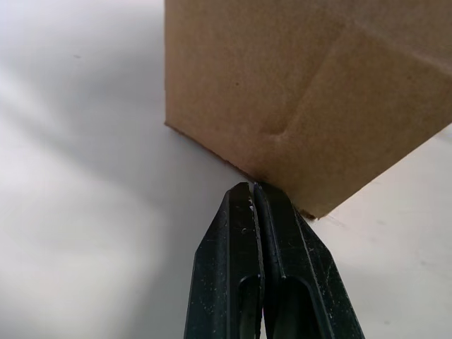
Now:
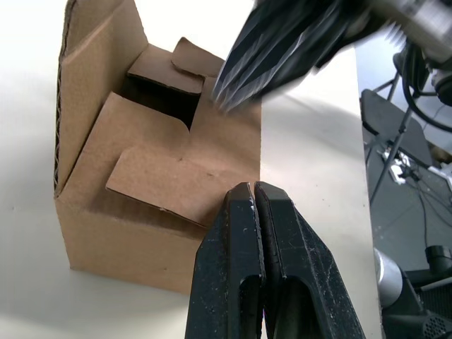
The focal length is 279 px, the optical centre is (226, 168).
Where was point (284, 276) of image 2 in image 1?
on the gripper
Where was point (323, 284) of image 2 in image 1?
on the gripper
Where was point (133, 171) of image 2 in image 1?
moved
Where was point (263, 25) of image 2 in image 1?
moved
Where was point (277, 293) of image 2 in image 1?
on the gripper
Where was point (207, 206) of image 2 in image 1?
moved
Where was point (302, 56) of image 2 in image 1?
moved
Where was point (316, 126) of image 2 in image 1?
out of view
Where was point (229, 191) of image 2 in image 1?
on the gripper
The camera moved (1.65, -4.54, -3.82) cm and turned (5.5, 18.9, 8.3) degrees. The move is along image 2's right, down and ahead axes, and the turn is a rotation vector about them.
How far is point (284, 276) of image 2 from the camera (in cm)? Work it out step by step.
Same point in image 1: it moves with the camera, so can't triangulate
Depth by eye ≈ 5.7 cm
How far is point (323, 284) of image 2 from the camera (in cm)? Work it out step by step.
Same point in image 1: it moves with the camera, so can't triangulate
Depth by eye ≈ 5.8 cm
